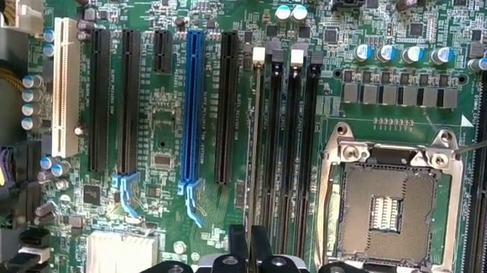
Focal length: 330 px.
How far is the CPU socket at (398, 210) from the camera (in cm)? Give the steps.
Physical size ≈ 7.9 cm
Opposite edges: (315, 202), (458, 216)
Size in pixels = √((458 - 315)² + (216 - 202)²) = 144 px
Depth = focal length · physical size / size in pixels = 330 · 7.9 / 144 = 18.1 cm
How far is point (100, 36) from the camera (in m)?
0.201
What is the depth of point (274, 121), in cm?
19.5
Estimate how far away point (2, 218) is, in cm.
18.4
